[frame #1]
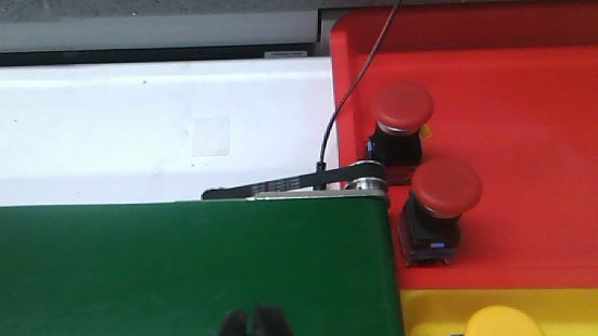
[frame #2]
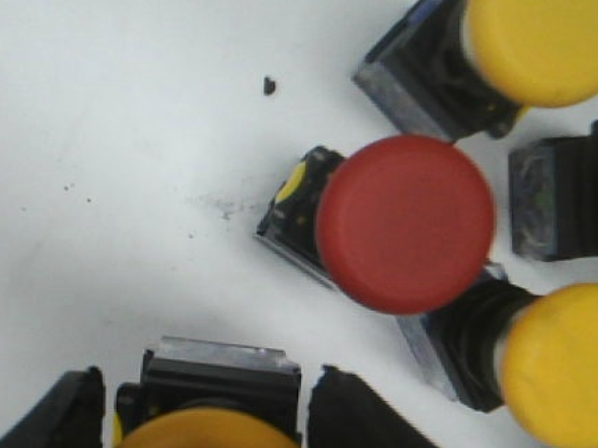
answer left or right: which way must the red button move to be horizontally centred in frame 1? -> left
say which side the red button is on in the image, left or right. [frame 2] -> right
